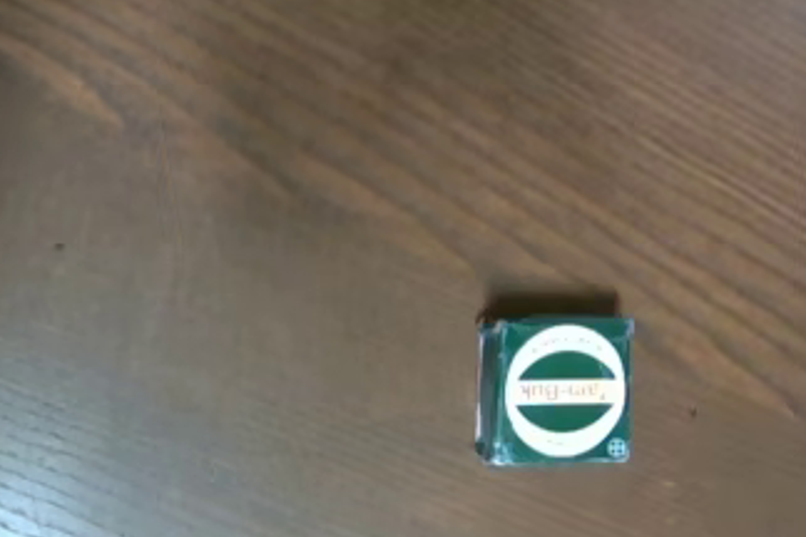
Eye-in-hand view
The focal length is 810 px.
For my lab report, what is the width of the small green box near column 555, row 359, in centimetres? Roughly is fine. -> 7
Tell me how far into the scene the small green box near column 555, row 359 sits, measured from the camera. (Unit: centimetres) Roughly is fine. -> 34
